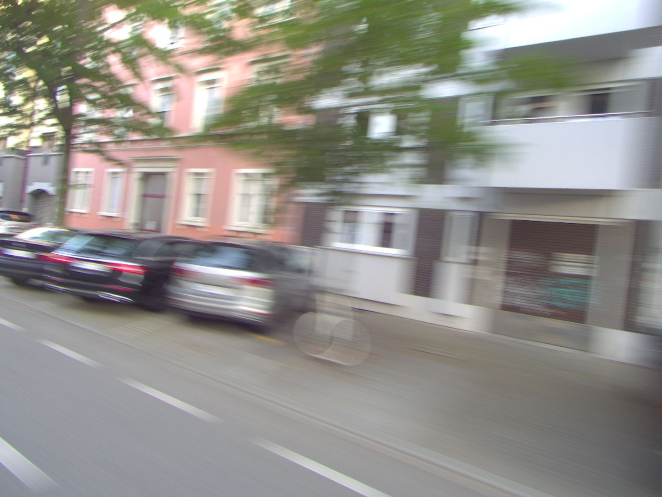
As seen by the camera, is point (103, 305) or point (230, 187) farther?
point (230, 187)

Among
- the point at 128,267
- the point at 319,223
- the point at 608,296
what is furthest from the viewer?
the point at 319,223

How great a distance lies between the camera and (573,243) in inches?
345

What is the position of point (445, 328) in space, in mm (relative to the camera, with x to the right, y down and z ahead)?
(2848, 1905, 10000)

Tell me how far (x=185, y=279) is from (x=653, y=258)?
29.2 ft

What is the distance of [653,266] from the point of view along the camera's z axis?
788 centimetres

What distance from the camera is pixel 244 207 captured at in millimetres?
14913

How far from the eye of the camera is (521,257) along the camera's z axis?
9.29 meters

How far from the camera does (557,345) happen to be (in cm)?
874

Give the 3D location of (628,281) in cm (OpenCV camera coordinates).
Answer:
(607, 66, 810)

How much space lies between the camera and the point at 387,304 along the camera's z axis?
1095cm

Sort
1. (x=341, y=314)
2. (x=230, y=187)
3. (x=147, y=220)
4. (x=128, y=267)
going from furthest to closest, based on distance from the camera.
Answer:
(x=147, y=220), (x=230, y=187), (x=128, y=267), (x=341, y=314)

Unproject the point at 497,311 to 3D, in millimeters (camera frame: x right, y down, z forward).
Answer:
(3939, 1436, 9474)

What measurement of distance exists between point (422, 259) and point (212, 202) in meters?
8.35

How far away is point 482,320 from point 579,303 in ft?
6.82

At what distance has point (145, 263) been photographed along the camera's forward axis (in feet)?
24.2

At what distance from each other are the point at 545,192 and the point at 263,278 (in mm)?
6434

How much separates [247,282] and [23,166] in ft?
84.7

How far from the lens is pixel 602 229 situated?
8.48 m

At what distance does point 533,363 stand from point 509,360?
40 centimetres

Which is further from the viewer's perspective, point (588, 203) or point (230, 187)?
point (230, 187)

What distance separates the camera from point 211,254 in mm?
6899
